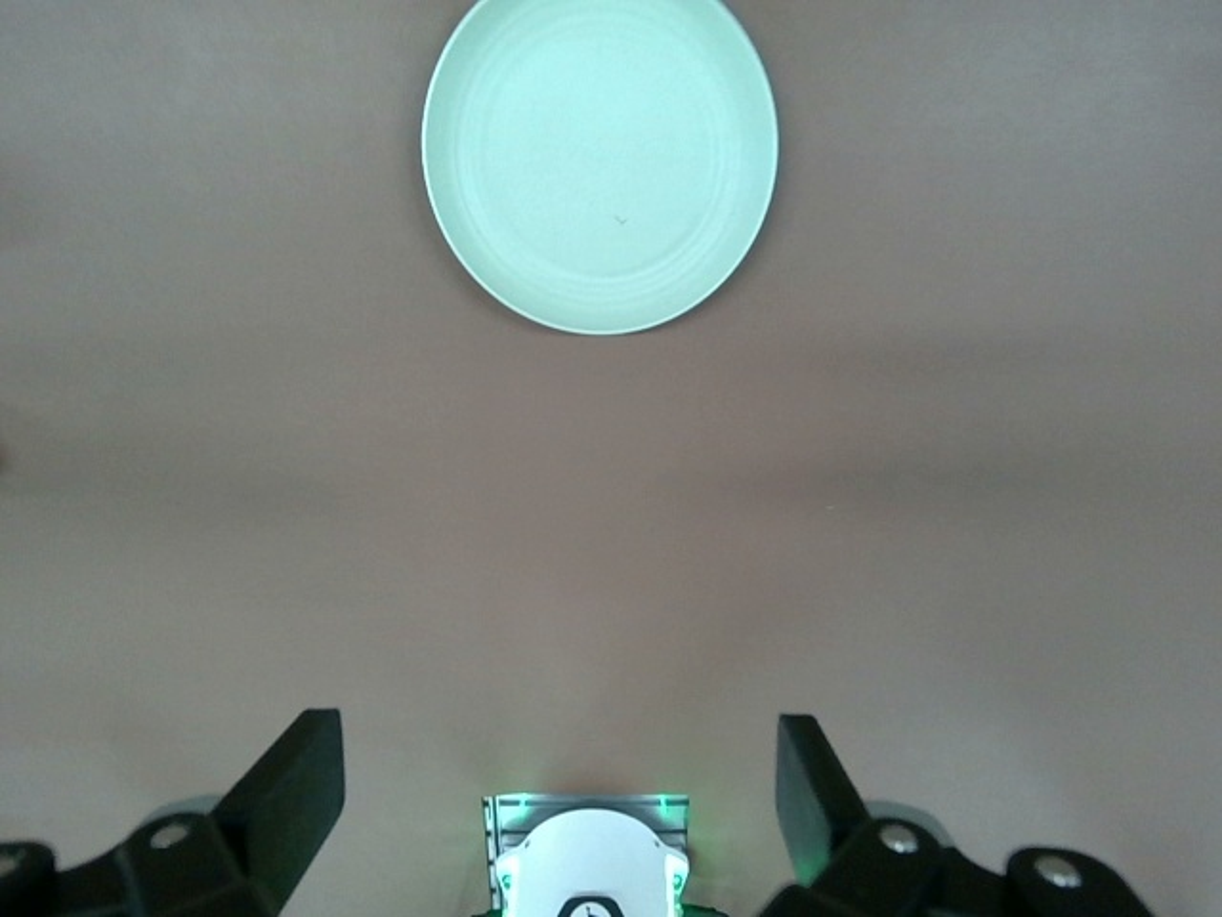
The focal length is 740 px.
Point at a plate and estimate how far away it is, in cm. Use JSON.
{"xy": [600, 132], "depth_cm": 48.2}
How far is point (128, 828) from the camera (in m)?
0.70
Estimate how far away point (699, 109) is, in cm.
47.6
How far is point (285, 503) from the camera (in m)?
0.58
